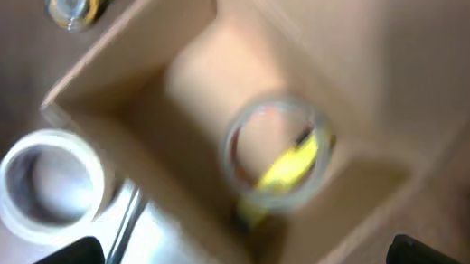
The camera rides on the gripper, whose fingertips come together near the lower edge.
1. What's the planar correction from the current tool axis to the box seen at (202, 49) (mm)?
37 mm to the left and 46 mm up.
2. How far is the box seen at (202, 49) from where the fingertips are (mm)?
208 mm.
